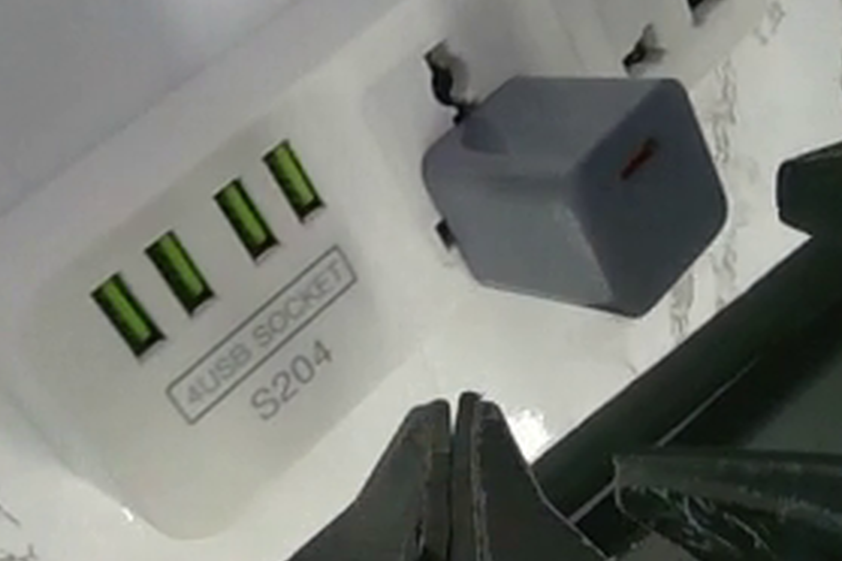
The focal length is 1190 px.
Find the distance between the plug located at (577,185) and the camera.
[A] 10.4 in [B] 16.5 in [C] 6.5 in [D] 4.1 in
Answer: [C]
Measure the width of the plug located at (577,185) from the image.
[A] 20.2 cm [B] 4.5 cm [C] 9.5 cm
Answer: [B]
